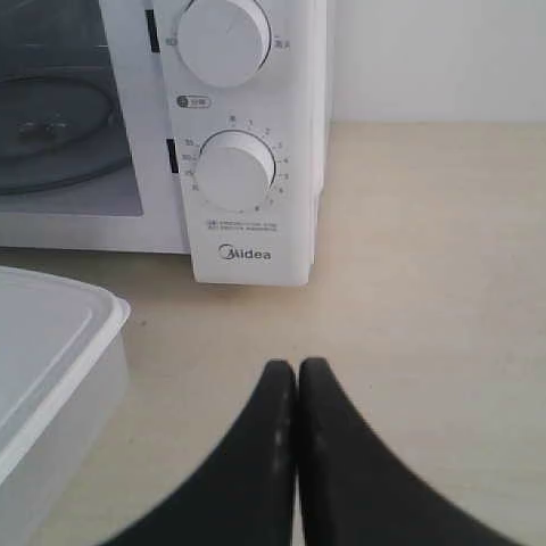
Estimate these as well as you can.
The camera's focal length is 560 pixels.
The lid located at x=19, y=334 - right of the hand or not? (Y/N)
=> N
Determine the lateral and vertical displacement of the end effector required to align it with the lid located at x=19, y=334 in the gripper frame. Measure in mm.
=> In gripper coordinates, pointing the fingers straight at the lid located at x=19, y=334 calls for a shift of 144 millimeters to the left and 75 millimeters down.
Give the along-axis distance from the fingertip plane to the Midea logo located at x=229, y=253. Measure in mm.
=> About 259 millimeters.
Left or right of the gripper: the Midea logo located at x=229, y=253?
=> For the Midea logo located at x=229, y=253, it's left.
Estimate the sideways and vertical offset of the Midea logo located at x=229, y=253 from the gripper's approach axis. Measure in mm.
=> It's 43 millimeters to the left and 65 millimeters down.
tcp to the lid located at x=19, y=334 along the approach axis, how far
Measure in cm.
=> About 16.4 centimeters, forward only.
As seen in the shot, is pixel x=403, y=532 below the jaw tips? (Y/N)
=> Y.
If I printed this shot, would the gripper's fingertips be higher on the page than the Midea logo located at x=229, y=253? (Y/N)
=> N.
